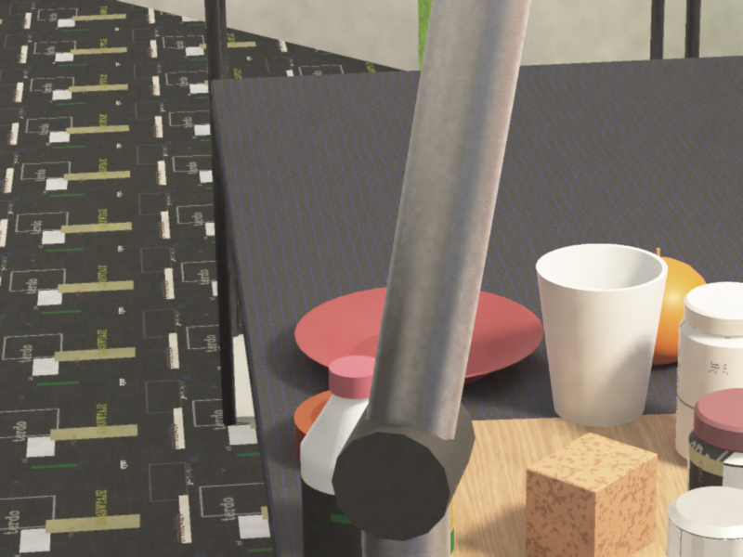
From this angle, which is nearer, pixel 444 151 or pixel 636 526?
pixel 444 151

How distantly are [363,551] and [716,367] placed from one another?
36.9cm

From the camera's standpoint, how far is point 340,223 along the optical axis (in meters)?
1.978

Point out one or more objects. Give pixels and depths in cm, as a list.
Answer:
- box (591, 500): 138.3 cm

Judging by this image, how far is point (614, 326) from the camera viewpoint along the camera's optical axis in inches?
61.46

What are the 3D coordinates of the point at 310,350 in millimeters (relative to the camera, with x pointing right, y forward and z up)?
(-43, 1676, -51)

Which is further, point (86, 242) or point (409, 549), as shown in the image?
point (86, 242)

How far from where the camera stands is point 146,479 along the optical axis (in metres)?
2.981

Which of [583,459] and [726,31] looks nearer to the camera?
[583,459]

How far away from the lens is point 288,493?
1514 mm

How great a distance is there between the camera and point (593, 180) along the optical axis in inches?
81.40

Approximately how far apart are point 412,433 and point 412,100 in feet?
3.788

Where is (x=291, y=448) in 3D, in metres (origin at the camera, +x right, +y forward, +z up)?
(-0.053, 1.575, -0.113)

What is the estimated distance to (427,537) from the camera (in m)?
1.198

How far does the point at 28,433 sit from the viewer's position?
10.220 ft

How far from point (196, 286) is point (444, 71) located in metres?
2.510

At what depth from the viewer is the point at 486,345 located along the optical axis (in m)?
1.719

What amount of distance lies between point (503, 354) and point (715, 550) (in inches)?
20.95
